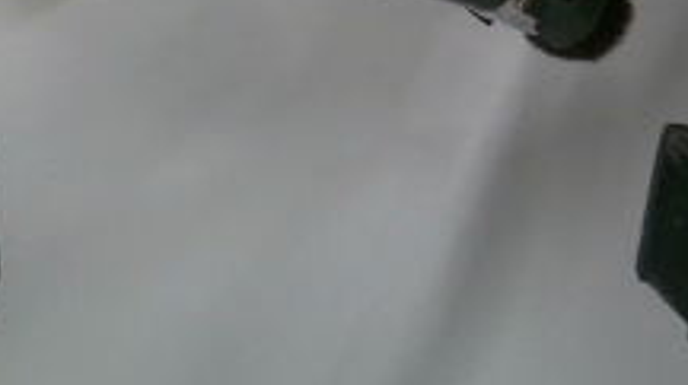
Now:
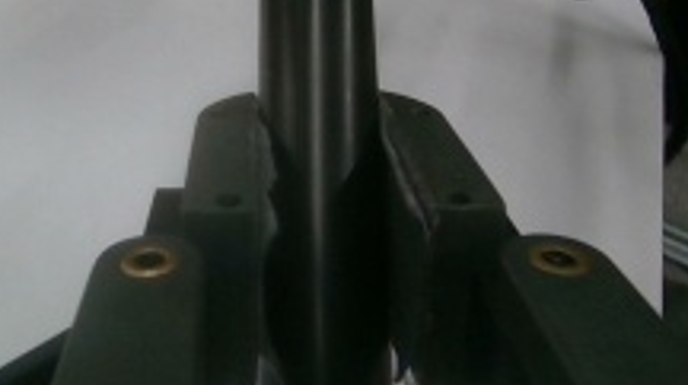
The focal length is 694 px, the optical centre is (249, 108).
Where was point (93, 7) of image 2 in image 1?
[215, 23]
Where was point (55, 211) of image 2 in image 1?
[186, 208]
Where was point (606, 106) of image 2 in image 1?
out of view
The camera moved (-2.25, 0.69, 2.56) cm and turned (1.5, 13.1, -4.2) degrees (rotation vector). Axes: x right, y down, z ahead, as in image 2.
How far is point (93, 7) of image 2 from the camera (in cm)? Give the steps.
Same point in image 1: (215, 23)
Lens distortion: small
With the camera's turn undone = (215, 23) rotated by (-1.5, -13.1, 4.2) degrees = (58, 30)
Shift in x = 58 - 93 = -35 px
Pixels from centre = 58 - 249 = -191 px
Depth = (focal length × move right - pixels from centre × move ahead) / shift = (694 × (-2.25) - (-191) × 2.56) / (-35) = (-1561.5 - (-488.96)) / (-35) = -1072.54 / (-35) = 30.6 cm
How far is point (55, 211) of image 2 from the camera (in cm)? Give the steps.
Same point in image 1: (186, 208)
Lens distortion: small
With the camera's turn undone = (186, 208) rotated by (-1.5, -13.1, 4.2) degrees = (11, 221)
Shift in x = 11 - 55 = -44 px
Pixels from centre = 11 - 249 = -238 px
Depth = (focal length × move right - pixels from centre × move ahead) / shift = (694 × (-2.25) - (-238) × 2.56) / (-44) = (-1561.5 - (-609.28)) / (-44) = -952.22 / (-44) = 21.6 cm
